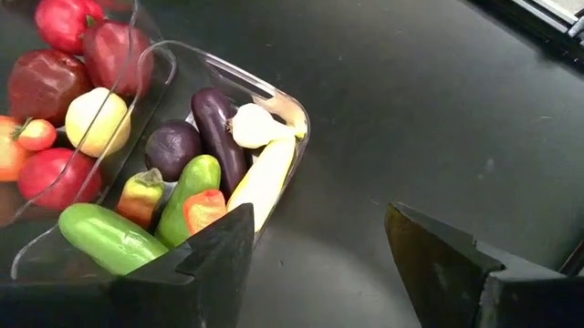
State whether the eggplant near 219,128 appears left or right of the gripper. left
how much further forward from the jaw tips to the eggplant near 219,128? 212mm
